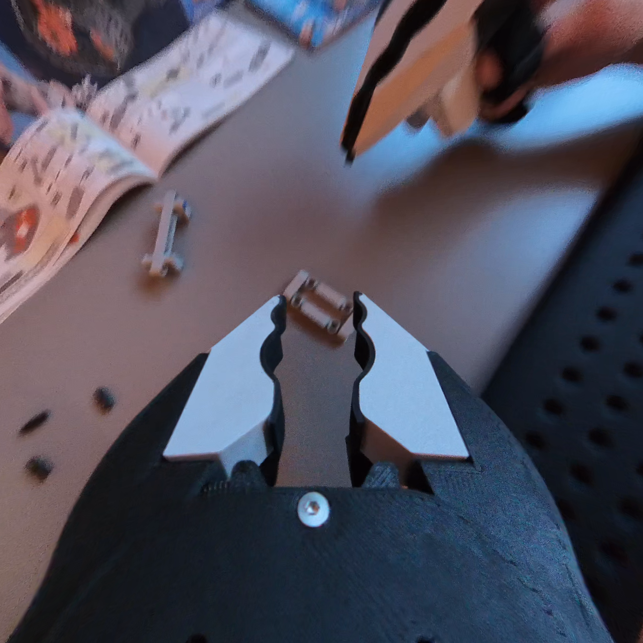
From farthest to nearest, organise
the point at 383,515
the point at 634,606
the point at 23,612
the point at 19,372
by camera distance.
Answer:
the point at 19,372 > the point at 23,612 > the point at 634,606 > the point at 383,515

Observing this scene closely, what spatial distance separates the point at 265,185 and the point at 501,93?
0.548 ft

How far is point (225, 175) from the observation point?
0.775ft

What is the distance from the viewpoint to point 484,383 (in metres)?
0.172

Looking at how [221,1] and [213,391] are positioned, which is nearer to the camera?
[213,391]

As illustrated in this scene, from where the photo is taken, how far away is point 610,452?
137 millimetres

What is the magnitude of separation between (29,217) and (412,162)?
1.081 ft

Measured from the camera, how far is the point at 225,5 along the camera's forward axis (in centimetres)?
30.0

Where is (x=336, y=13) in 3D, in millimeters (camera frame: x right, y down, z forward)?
(15, -312, 274)

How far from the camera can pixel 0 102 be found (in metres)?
0.227

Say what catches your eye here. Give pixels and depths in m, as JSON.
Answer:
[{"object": "long grey beam assembly", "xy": [166, 236], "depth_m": 0.206}, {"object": "black perforated mat", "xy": [591, 348], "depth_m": 0.153}]

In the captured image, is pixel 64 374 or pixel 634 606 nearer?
pixel 634 606

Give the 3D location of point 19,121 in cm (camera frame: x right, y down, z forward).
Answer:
(-27.0, -17.9, 24.1)

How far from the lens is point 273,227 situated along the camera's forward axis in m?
0.218

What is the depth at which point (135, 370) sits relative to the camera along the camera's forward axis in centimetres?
19.3

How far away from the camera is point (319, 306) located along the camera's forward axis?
0.196 meters

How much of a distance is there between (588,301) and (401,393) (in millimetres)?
161

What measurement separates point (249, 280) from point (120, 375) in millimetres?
114
